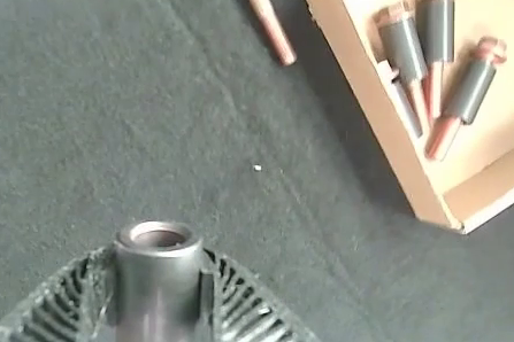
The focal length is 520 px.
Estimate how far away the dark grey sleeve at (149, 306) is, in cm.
12.2
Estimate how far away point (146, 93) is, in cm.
28.9
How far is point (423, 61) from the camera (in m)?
0.293
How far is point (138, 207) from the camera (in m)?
0.292
